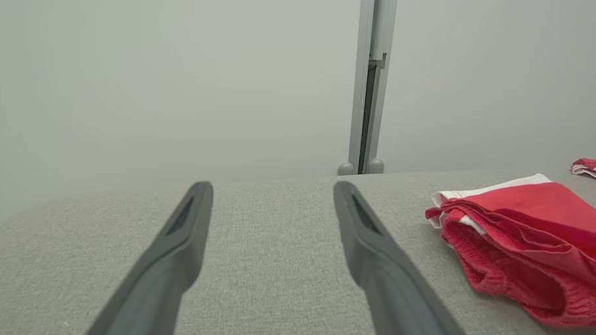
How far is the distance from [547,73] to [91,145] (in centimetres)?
114.0

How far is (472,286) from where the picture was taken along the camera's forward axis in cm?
25.9

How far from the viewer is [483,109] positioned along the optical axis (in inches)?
33.14

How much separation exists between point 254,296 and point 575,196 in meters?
0.32

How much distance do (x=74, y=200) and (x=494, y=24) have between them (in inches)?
36.09

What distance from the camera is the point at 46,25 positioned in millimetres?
650

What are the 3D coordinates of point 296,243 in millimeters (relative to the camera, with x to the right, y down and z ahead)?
(-2, 79, 326)

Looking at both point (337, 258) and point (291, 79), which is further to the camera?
point (291, 79)

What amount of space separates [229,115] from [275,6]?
0.25 m

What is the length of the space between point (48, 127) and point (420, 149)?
932 mm

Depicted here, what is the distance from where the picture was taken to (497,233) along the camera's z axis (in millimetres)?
248

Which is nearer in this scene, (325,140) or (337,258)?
(337,258)

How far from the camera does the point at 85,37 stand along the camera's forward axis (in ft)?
2.19

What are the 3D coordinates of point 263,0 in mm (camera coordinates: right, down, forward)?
(-74, -347, 683)

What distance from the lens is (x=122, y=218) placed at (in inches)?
14.91

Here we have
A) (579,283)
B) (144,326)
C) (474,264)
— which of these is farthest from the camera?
(474,264)

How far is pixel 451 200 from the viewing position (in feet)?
0.98

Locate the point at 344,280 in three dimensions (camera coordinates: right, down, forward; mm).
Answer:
(41, 100, 276)

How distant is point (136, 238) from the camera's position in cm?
33.4

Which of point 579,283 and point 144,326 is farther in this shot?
point 579,283

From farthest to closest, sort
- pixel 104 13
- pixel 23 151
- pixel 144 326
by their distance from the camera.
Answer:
1. pixel 23 151
2. pixel 104 13
3. pixel 144 326

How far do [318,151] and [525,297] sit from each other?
0.62 metres

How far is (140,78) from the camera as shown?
709 mm
